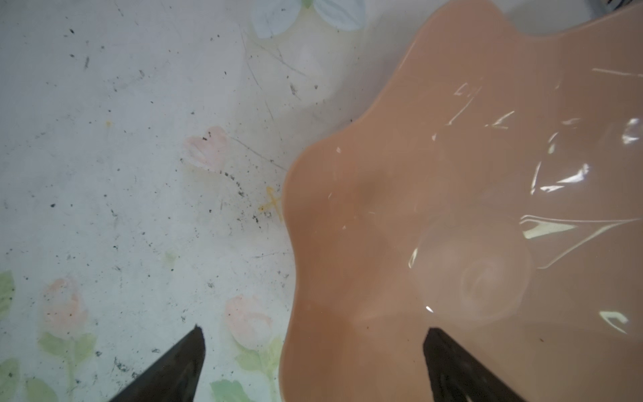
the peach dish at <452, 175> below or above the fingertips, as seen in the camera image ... above
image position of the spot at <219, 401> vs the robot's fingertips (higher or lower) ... lower
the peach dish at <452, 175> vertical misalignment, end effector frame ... up by 4.0 centimetres
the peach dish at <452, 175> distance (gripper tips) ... 12.9 centimetres
